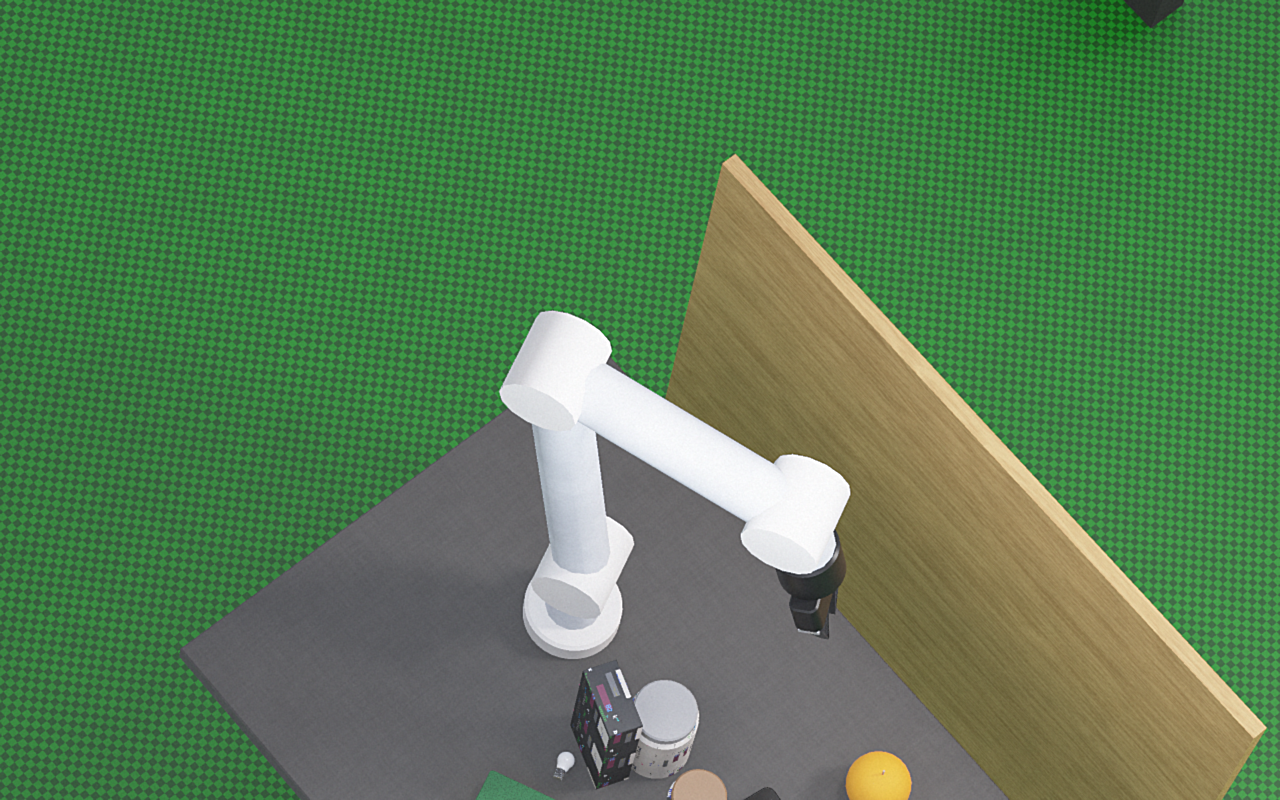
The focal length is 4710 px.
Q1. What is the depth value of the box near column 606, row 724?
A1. ~17.2 ft

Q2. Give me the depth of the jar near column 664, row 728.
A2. ~17.4 ft

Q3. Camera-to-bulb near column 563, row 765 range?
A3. ~17.6 ft

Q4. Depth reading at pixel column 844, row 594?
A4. ~19.6 ft

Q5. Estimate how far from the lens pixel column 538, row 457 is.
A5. ~16.6 ft

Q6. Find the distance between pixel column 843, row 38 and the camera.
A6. ~22.2 ft

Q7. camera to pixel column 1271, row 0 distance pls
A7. ~22.6 ft

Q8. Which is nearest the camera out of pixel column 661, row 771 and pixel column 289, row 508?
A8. pixel column 661, row 771

